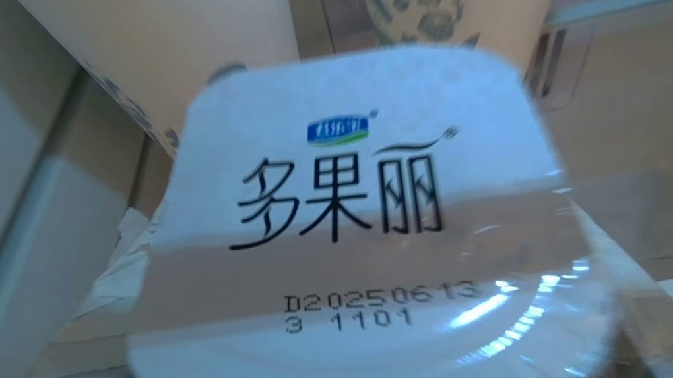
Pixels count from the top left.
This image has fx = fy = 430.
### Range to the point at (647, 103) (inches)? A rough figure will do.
The depth is 10in.

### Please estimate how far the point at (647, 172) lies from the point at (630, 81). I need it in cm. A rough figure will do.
Straight line: 8cm.

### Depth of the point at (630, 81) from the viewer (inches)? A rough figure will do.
Maybe 10in.

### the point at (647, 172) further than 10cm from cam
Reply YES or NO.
YES.

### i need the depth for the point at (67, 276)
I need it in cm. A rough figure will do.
That's 18cm.

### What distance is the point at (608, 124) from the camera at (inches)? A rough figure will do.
It's 10in away.

